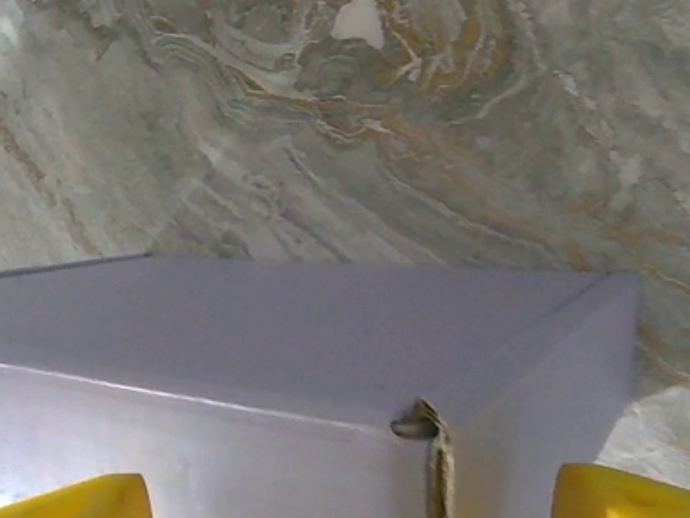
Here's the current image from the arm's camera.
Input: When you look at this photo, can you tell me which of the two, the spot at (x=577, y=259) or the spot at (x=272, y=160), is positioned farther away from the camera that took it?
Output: the spot at (x=272, y=160)
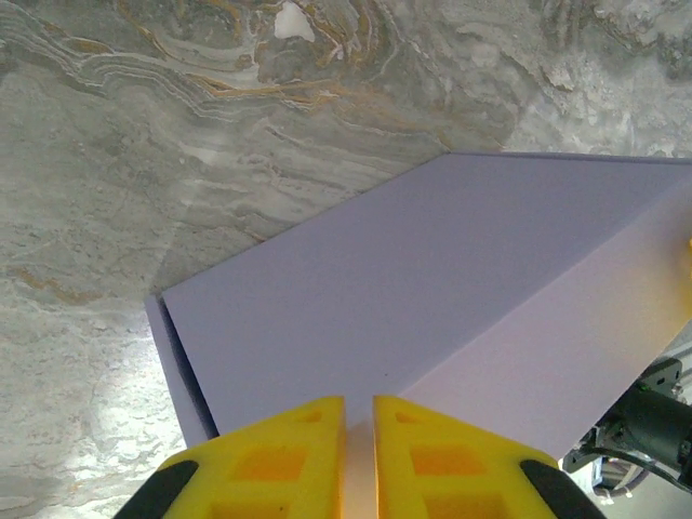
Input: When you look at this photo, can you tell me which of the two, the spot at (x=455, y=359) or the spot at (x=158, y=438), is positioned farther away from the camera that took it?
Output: the spot at (x=158, y=438)
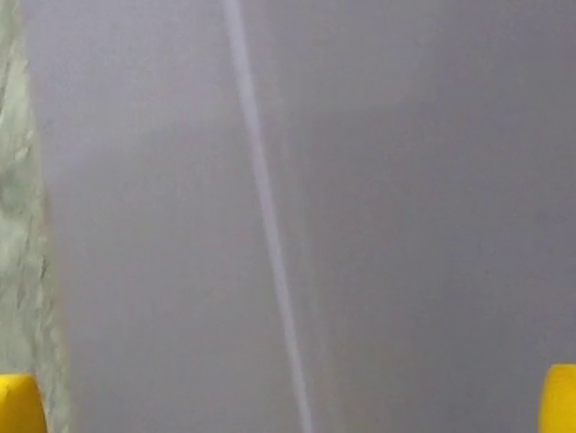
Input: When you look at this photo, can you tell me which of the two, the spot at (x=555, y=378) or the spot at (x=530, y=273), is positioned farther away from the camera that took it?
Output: the spot at (x=530, y=273)
